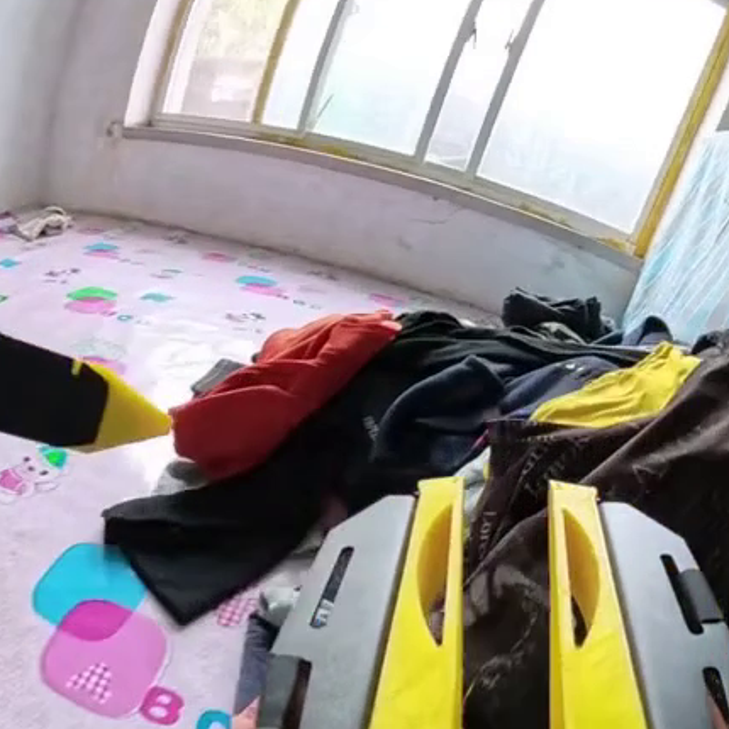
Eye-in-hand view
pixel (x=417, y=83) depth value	2.90 m.
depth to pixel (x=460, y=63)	2.79 m.
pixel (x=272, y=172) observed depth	3.08 m.
